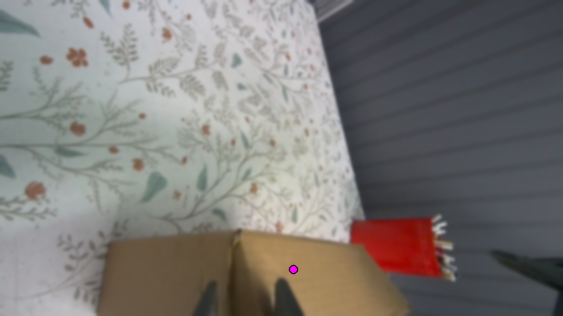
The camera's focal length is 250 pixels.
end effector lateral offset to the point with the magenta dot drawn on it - Right by 0.024 m.
